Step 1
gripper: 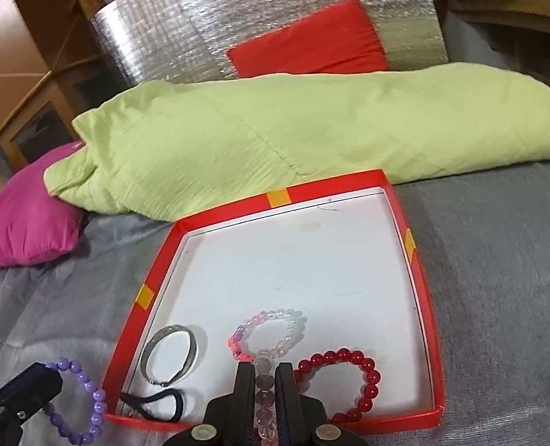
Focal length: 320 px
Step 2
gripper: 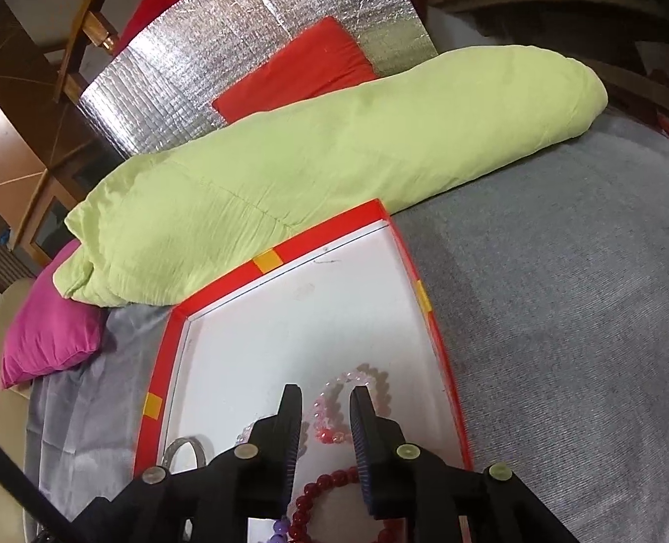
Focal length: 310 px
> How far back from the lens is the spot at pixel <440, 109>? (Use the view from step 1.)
32.4 cm
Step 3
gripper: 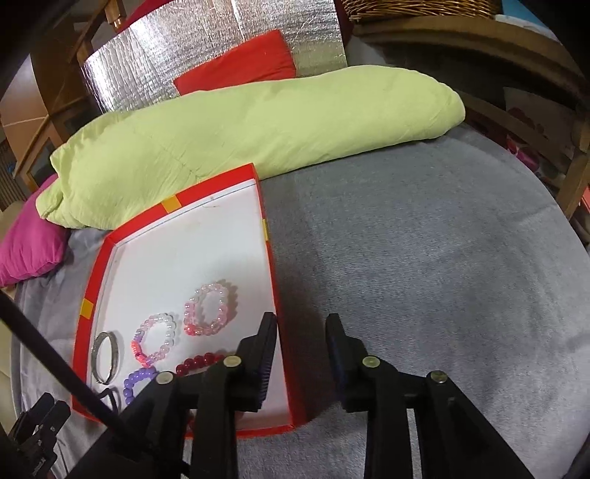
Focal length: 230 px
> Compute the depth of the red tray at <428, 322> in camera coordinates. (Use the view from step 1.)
18.0 cm
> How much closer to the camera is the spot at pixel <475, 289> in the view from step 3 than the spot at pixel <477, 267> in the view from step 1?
8.8 cm
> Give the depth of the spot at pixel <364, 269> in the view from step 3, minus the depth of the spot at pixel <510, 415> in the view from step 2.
4.6 cm
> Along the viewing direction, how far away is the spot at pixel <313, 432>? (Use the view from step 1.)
7.1 cm
